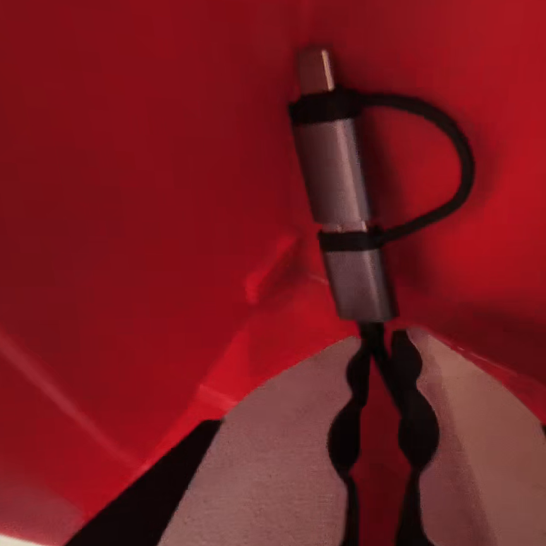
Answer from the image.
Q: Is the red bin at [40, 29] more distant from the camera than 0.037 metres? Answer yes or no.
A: Yes.
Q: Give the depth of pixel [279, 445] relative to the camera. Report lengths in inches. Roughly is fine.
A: Around 3 inches.
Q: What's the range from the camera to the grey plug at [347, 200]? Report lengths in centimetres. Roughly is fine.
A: Around 11 centimetres.
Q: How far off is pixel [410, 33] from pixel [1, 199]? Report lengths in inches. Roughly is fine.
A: Around 3 inches.
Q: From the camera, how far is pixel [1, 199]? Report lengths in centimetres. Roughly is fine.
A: Around 7 centimetres.
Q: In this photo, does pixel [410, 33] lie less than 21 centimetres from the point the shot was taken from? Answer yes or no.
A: Yes.
